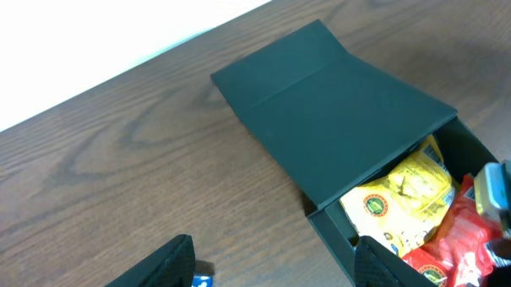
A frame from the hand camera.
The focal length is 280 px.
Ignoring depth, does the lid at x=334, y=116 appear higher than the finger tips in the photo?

Yes.

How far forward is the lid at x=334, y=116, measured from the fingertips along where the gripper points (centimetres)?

25.7cm more.

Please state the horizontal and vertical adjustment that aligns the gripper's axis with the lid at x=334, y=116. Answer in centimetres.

You'd move 7.8cm to the right and 3.9cm down.

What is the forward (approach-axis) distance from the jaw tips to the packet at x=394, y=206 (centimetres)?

17.8cm.

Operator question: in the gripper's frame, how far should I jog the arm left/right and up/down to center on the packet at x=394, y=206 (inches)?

Go 5.4in to the right and 4.6in down.

